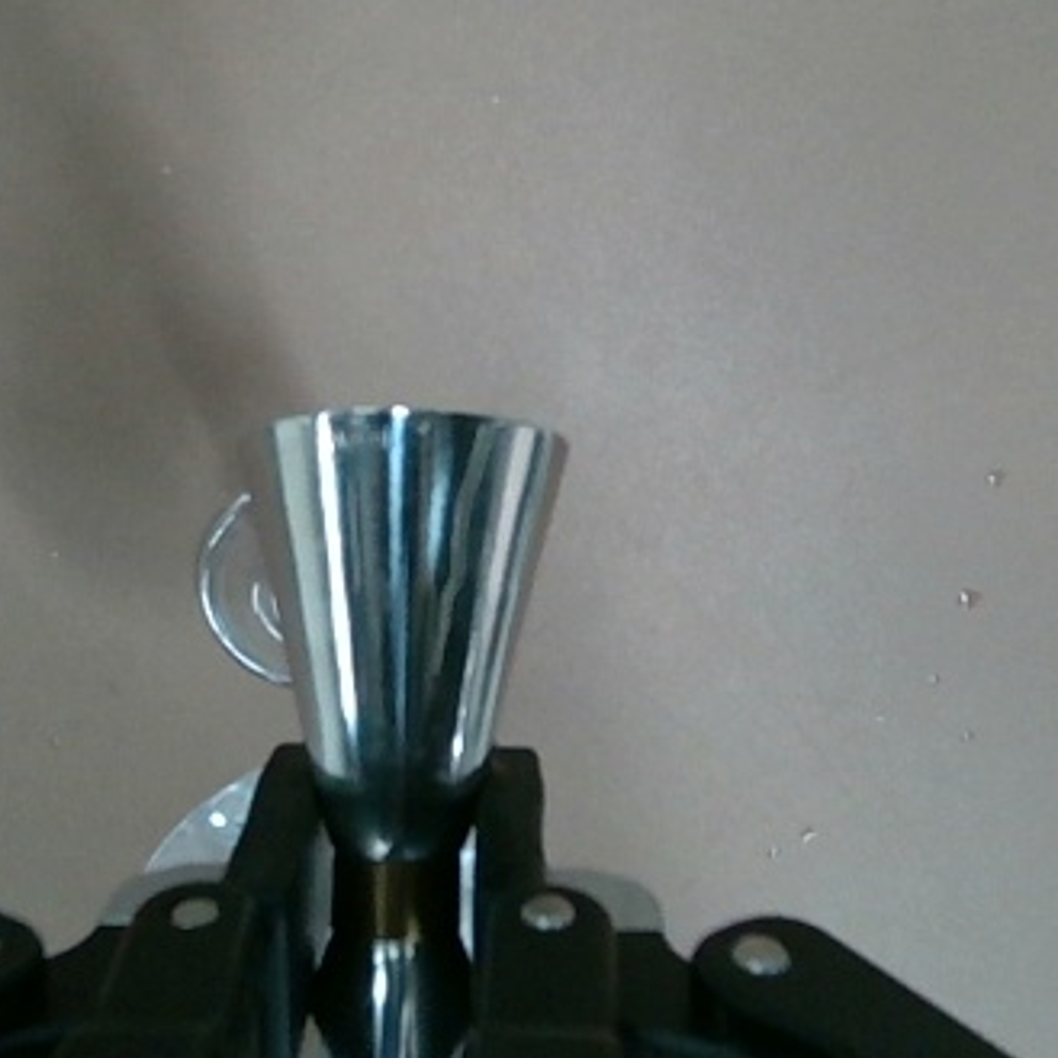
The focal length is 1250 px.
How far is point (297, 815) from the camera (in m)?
0.14
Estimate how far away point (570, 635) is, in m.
0.36
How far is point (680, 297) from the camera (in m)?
0.32
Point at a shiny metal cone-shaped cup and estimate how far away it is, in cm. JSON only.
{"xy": [400, 516], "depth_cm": 13.5}
